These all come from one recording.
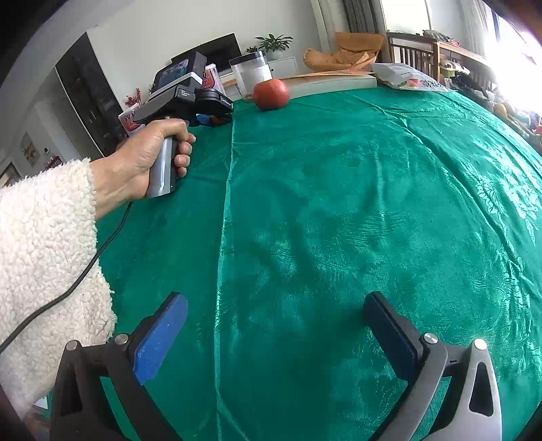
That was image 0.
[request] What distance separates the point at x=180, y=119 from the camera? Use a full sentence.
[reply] From the lens, the point at x=180, y=119 is about 20.2 cm away.
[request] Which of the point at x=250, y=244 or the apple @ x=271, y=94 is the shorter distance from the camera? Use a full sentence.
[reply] When the point at x=250, y=244 and the apple @ x=271, y=94 are compared by distance to the camera, the closer is the point at x=250, y=244.
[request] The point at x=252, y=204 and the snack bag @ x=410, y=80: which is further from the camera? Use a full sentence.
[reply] In terms of distance to the camera, between the point at x=252, y=204 and the snack bag @ x=410, y=80 the larger belongs to the snack bag @ x=410, y=80.
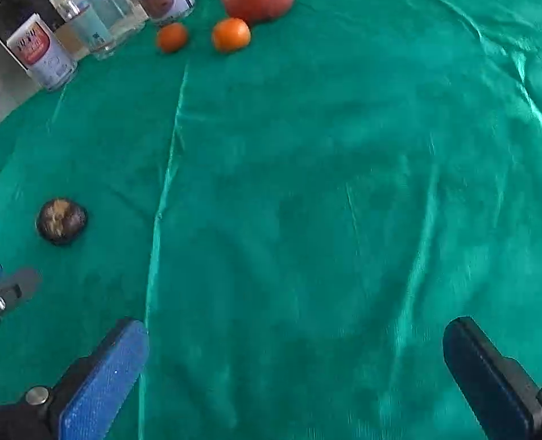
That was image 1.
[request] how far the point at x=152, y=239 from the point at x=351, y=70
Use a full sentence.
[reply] The distance separating the point at x=152, y=239 and the point at x=351, y=70 is roughly 16.9 cm.
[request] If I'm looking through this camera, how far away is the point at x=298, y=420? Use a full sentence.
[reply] Measured from the camera, the point at x=298, y=420 is 12.7 cm away.
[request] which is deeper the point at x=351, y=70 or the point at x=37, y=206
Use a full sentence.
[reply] Of the two, the point at x=351, y=70 and the point at x=37, y=206, the farther is the point at x=37, y=206.
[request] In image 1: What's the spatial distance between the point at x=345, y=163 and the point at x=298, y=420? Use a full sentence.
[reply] Measured point to point, the point at x=345, y=163 and the point at x=298, y=420 are 12.7 cm apart.
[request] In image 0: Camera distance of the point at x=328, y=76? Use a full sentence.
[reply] The point at x=328, y=76 sits 33.4 cm from the camera.
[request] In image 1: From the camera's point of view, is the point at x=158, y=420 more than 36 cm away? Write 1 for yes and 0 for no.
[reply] 0
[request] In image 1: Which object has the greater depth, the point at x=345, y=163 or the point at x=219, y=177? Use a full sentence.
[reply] Given the point at x=345, y=163 and the point at x=219, y=177, the farther one from the lens is the point at x=219, y=177.
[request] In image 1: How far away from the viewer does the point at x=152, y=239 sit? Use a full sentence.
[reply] The range from the camera to the point at x=152, y=239 is 20.5 cm.
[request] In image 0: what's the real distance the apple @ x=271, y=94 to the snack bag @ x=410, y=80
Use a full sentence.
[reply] A straight line from the apple @ x=271, y=94 to the snack bag @ x=410, y=80 would be 29.7 cm long.
